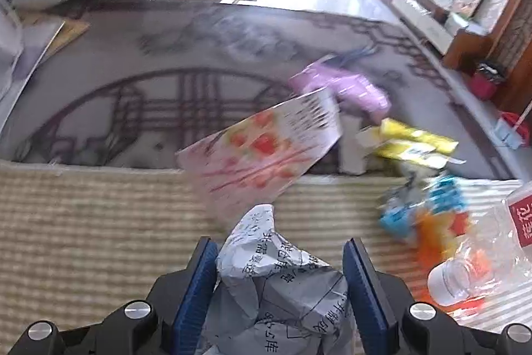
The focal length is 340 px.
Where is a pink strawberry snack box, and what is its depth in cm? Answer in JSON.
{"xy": [264, 150], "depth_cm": 29.1}
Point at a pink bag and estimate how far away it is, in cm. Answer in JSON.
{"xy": [347, 84], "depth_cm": 39.7}
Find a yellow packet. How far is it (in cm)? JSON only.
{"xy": [418, 150], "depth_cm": 35.5}
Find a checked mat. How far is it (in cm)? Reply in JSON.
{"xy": [60, 261], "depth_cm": 22.6}
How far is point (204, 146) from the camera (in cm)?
27.4
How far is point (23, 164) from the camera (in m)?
0.272
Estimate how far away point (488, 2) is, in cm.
221.4
